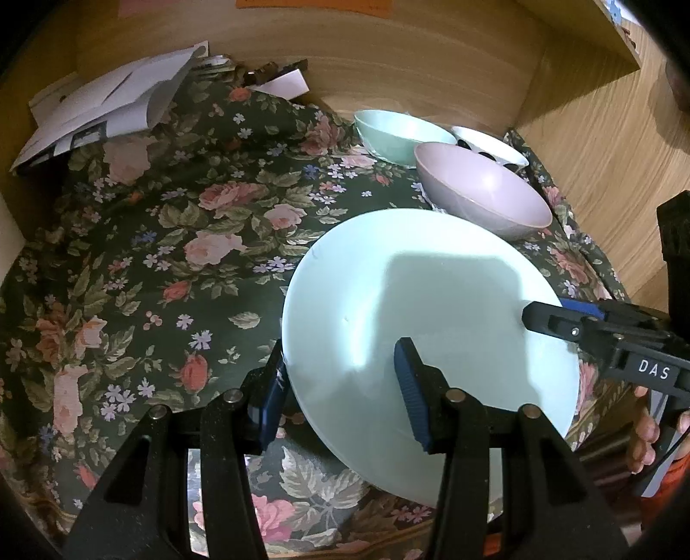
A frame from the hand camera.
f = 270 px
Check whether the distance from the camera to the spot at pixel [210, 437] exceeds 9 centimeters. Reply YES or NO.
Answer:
NO
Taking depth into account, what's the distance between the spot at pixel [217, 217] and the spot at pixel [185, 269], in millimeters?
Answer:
about 62 millimeters
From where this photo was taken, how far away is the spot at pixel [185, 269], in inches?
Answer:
about 6.7 inches
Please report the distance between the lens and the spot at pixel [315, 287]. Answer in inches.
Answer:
about 5.2 inches
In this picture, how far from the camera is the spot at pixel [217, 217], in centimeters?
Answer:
about 20.9 centimeters
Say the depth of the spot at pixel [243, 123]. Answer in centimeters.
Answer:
about 22.1 centimeters
